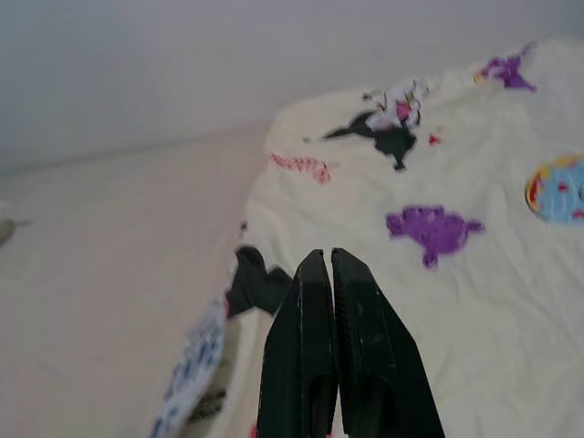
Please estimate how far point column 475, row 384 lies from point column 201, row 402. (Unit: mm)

247 mm.

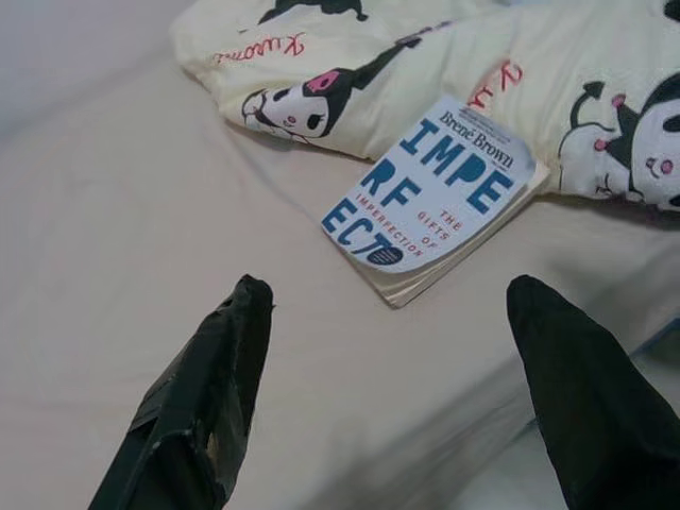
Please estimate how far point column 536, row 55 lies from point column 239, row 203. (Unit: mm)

361 mm.

